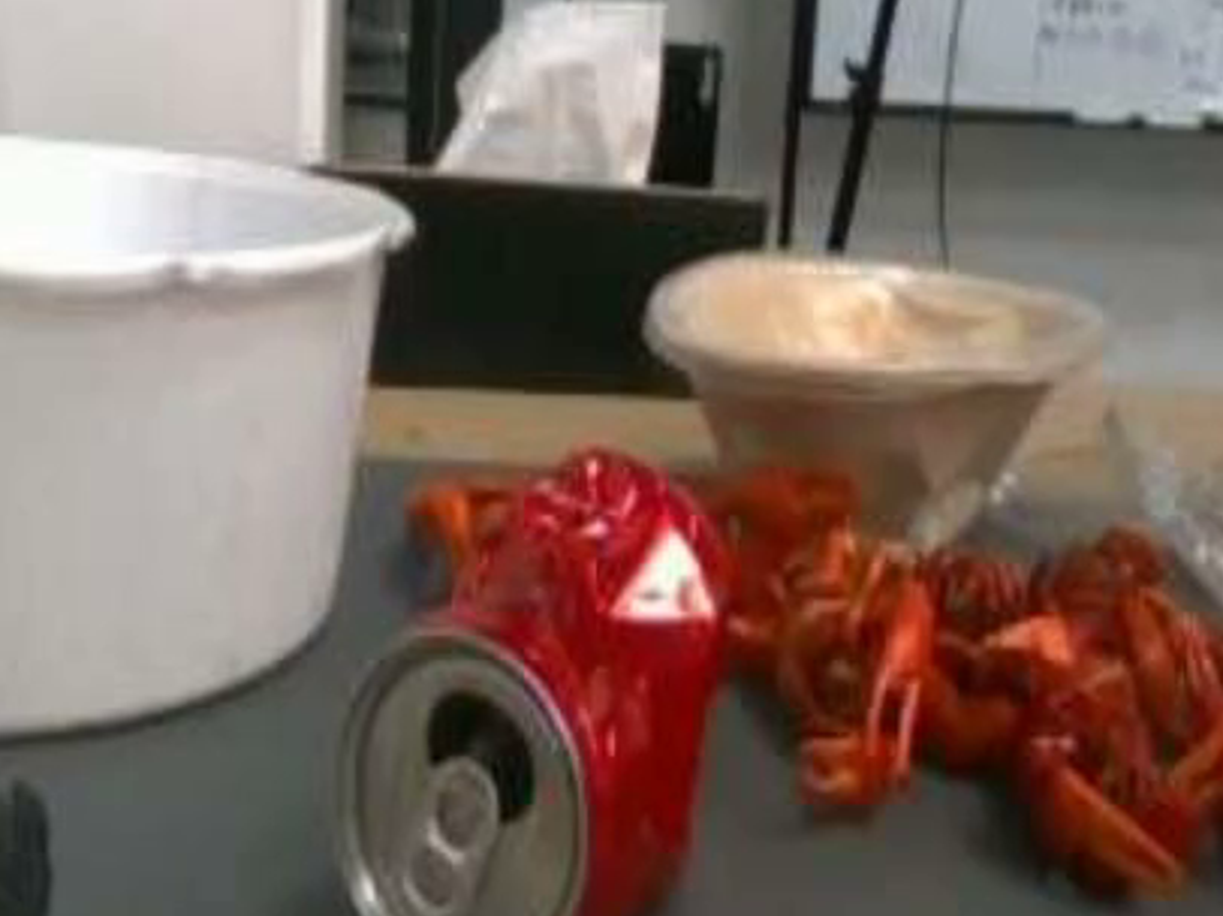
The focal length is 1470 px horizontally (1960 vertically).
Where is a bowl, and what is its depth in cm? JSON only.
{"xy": [890, 375], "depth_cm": 43.4}
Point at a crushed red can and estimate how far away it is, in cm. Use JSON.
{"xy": [528, 730], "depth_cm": 26.3}
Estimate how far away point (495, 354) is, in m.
0.72
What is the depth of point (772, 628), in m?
0.42
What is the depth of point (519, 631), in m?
0.27
